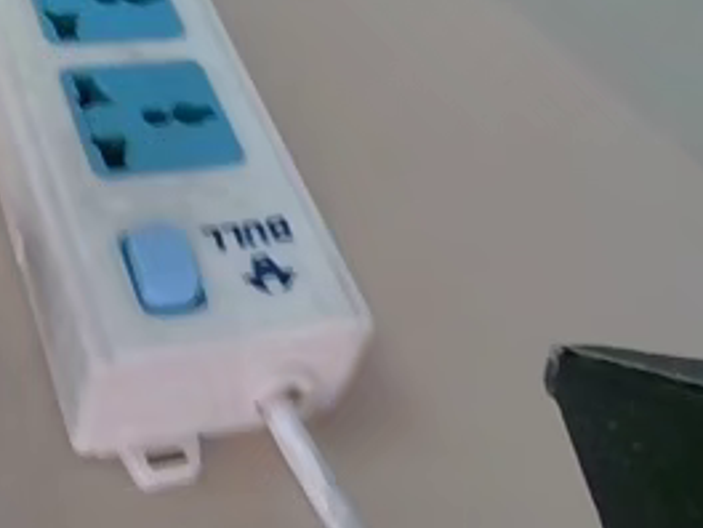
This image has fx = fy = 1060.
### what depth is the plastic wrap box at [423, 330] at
I don't see the plastic wrap box anywhere in the frame.

### depth from camera for the spot at [656, 486]
9.1cm

### what depth is the strip at [131, 174] at
20.8cm

### depth of the spot at [219, 348]
19.1cm

